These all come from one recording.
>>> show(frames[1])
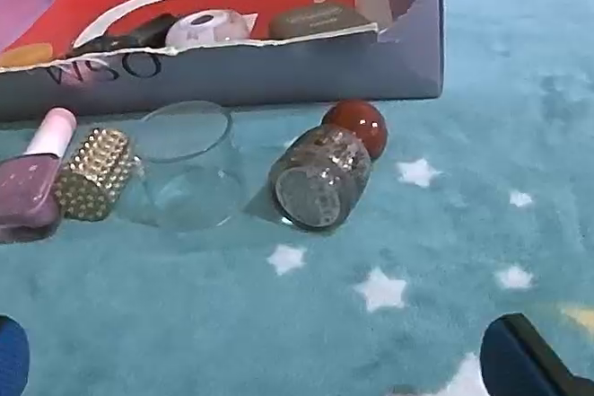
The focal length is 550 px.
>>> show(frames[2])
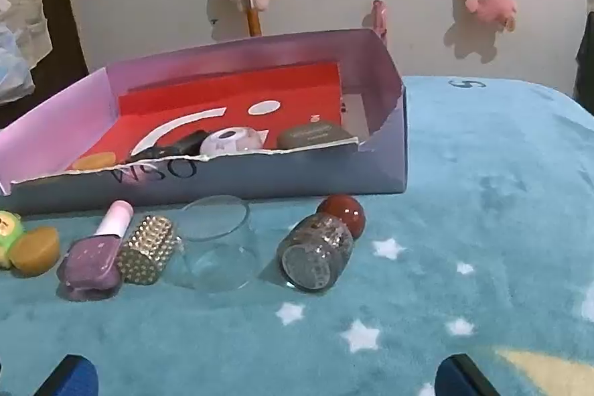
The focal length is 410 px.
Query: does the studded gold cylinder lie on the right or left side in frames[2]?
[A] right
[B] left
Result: B
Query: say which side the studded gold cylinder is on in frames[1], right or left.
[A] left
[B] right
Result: A
